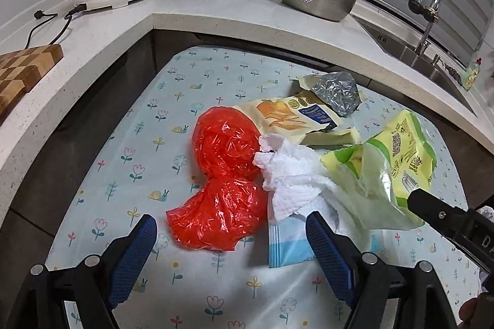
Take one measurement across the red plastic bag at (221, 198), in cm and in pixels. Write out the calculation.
True size: about 12.5 cm
Edges: (205, 248), (249, 118)
Apparent size = sqrt((249 - 205)^2 + (248 - 118)^2) = 137 px
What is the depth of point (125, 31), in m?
0.305
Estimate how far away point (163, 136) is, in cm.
27.1
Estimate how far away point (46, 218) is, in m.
0.224
